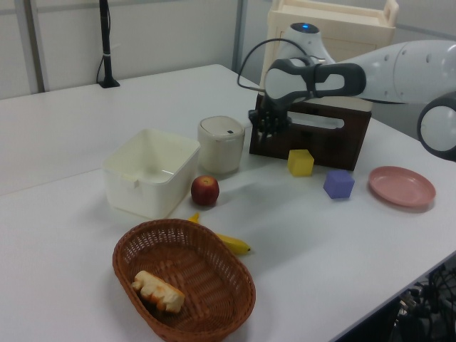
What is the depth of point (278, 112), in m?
1.131
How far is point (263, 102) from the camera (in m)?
1.138
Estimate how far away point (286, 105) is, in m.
1.121
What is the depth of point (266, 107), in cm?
113.4
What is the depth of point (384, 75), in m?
0.774
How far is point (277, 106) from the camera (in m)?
1.117
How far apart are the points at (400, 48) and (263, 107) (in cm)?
43.0
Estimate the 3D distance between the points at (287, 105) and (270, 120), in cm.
7.7
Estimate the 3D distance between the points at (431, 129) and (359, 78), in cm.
18.6
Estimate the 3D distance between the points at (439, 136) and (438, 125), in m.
0.017
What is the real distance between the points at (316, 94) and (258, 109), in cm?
30.8
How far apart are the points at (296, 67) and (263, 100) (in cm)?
24.1
